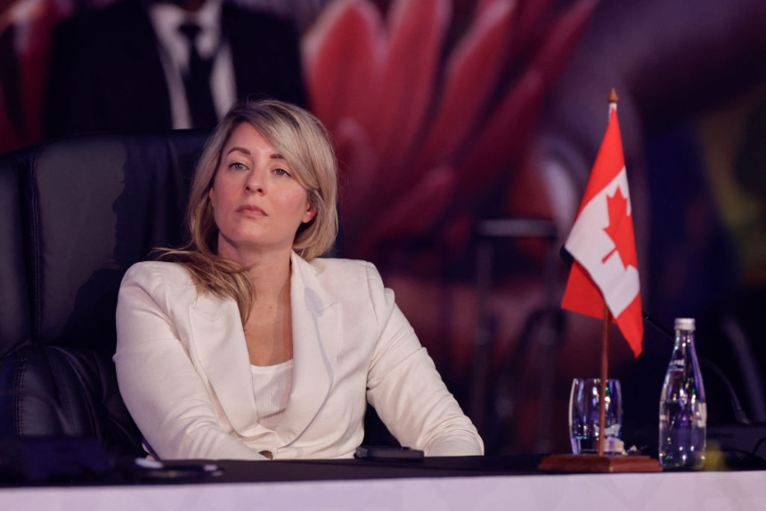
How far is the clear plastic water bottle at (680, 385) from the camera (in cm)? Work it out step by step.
Edge pixels: (683, 318), (683, 470)
Real span ≈ 21.0 cm
Span in pixels = 470 - 318 = 152 px
Focal length ≈ 4480 px
Distance from the camera = focal length × real span / span in pixels = 4480 × 21.0 / 152 = 618.9 cm
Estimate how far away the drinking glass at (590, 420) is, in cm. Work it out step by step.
Edge pixels: (595, 378), (595, 454)
Real span ≈ 10.5 cm
Span in pixels = 454 - 378 = 76 px
Distance from the camera = focal length × real span / span in pixels = 4480 × 10.5 / 76 = 618.9 cm
